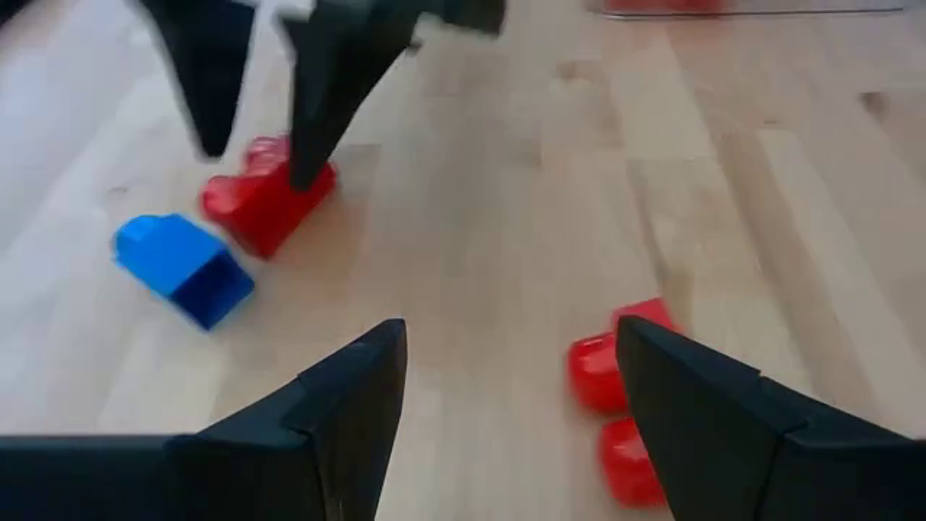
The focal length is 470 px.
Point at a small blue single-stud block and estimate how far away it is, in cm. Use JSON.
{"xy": [178, 259], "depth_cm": 19.5}
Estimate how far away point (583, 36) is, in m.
0.332
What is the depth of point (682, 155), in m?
0.256
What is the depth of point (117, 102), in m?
0.323
